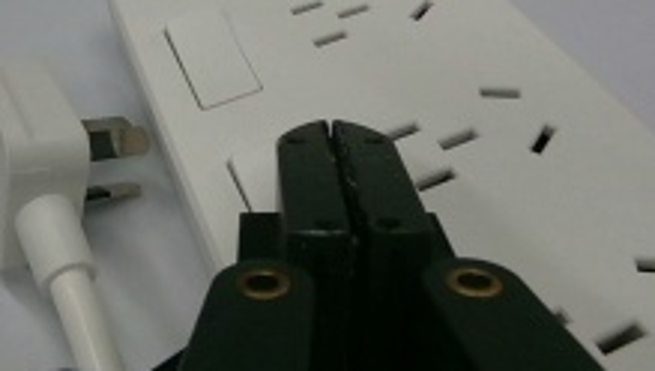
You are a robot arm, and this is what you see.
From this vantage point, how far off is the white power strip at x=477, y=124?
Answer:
approx. 5.1 inches
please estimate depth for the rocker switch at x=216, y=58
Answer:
approx. 5.5 inches
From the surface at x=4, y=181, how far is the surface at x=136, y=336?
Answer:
approx. 1.6 inches
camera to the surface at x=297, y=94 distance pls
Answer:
approx. 5.3 inches
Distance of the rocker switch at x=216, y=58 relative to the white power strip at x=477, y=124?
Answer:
approx. 2.2 inches
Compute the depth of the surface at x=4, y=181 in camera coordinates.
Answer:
approx. 4.5 inches
